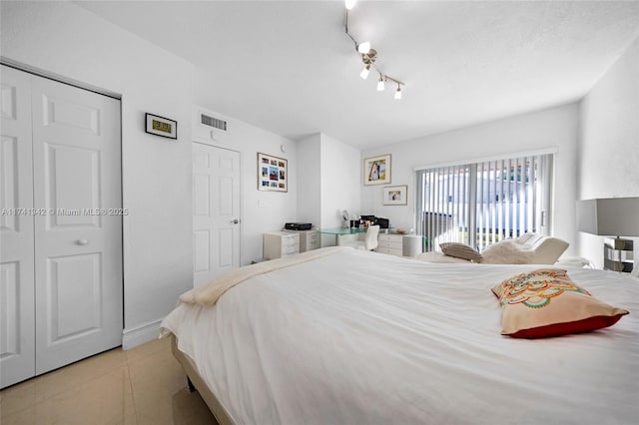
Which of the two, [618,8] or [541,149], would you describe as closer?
[618,8]

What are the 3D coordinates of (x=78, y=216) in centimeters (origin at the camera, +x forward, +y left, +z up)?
(173, 189, -4)

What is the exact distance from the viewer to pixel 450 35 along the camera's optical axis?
189 cm

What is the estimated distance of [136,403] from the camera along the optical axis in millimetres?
1363

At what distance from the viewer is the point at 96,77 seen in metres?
1.77

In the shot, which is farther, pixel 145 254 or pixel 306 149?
pixel 306 149

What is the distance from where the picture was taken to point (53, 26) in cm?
159

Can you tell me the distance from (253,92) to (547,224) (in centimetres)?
463

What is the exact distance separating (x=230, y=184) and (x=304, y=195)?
1.51 meters

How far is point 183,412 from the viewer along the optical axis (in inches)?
51.1

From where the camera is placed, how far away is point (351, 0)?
151 cm

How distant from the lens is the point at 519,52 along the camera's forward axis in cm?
205

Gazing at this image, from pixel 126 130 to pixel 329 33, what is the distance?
76.4 inches

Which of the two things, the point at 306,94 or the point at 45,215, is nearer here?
the point at 45,215

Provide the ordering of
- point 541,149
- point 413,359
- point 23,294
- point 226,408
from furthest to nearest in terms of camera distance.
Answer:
point 541,149 → point 23,294 → point 226,408 → point 413,359

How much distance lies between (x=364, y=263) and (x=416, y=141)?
3732 millimetres

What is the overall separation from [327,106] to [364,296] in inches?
112

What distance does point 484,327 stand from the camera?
0.89 metres

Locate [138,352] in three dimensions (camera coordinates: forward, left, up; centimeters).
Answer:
(185, 152, -117)

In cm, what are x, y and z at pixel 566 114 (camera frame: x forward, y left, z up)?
(312, -350, 139)

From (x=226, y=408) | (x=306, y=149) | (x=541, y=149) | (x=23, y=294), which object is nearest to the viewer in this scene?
(x=226, y=408)

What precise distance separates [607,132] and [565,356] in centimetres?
309

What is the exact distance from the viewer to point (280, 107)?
10.6 ft
